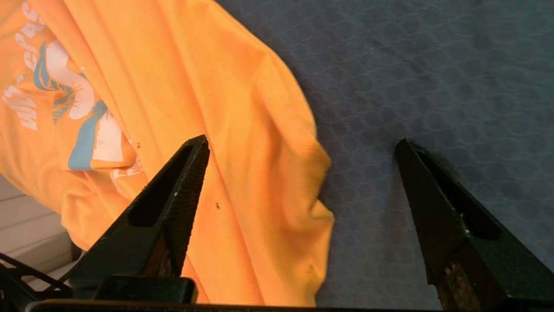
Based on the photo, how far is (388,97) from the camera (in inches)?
4.75

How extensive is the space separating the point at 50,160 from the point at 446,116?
11.90 inches

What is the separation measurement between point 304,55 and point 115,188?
0.165m

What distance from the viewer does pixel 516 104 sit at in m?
0.099

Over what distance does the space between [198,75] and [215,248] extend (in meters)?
0.096

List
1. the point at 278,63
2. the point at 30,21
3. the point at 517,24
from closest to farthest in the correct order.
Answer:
the point at 517,24, the point at 278,63, the point at 30,21

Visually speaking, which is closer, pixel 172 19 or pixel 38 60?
pixel 172 19

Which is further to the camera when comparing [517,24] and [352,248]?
[352,248]

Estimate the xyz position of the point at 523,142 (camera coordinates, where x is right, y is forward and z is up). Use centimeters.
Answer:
(8.8, 10.0, 0.6)

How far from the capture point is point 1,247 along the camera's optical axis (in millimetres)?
1217

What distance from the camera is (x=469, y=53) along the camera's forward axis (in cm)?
10.4

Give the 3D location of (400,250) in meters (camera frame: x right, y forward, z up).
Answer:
(0.056, 0.128, -0.043)

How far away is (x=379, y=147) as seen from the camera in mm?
126

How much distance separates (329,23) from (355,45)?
1.6cm

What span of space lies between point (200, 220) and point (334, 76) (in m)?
0.109

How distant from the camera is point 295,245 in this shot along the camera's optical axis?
141mm

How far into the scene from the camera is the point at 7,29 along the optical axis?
0.221m

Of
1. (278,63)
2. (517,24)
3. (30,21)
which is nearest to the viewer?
(517,24)

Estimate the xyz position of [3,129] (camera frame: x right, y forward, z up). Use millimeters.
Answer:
(-270, 270, 28)

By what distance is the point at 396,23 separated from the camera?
11.4cm

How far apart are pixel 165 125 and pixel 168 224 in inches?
3.81

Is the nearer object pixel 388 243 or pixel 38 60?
pixel 388 243

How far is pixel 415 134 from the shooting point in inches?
4.63
